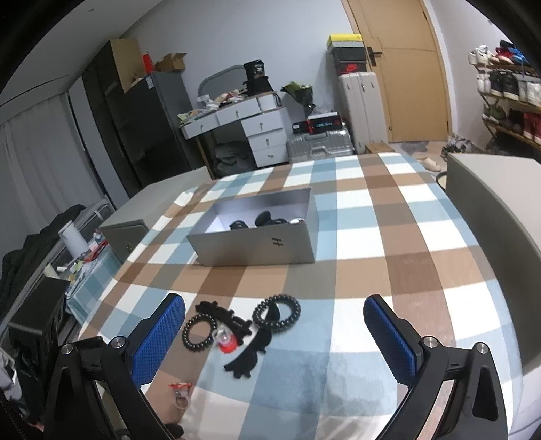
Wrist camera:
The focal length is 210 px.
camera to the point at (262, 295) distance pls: 25.1 centimetres.
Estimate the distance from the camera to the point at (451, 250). 20.3 centimetres.
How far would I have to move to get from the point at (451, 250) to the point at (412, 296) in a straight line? 9.7 centimetres.
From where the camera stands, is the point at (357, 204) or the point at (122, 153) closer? The point at (357, 204).
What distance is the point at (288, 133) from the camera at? 175.4 centimetres.
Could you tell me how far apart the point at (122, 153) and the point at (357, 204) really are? 284.5 centimetres.
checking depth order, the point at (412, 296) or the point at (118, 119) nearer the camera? The point at (412, 296).
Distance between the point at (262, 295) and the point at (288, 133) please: 173.3 centimetres.
